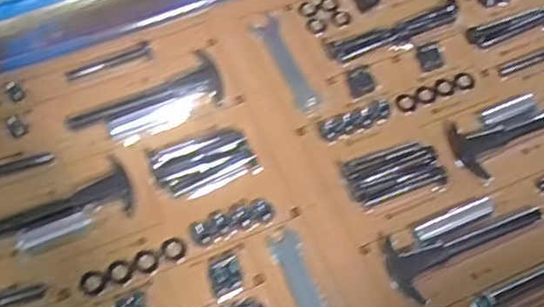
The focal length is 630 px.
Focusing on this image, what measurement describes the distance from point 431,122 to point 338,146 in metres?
0.086

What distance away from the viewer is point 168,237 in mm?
499

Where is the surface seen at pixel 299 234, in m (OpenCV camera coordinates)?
(0.021, 0.064, 0.493)

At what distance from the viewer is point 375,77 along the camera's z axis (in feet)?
1.899

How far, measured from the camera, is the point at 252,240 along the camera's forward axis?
0.494m

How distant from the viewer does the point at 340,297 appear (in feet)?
1.522

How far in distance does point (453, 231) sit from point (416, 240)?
0.032 m

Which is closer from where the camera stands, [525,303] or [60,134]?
[525,303]

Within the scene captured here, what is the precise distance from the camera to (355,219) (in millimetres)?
498

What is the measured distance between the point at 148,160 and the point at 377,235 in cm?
19.9

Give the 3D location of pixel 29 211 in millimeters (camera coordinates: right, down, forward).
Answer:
(-192, 46, 516)

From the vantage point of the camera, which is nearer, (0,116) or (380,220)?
(380,220)

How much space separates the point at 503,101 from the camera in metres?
0.562

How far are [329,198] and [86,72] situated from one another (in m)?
0.252

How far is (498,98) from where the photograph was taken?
56.4 cm

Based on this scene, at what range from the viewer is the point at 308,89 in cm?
57.1

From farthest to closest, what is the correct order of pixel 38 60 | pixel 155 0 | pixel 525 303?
pixel 155 0 > pixel 38 60 > pixel 525 303

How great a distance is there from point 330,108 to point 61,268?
25.6cm

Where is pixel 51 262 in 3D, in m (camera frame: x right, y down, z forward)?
(-0.167, 0.083, 0.492)

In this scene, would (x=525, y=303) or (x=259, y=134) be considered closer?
(x=525, y=303)

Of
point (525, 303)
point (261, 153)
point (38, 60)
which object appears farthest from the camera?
point (38, 60)

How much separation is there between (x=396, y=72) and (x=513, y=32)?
12.4cm

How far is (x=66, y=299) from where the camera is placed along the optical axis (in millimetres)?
476
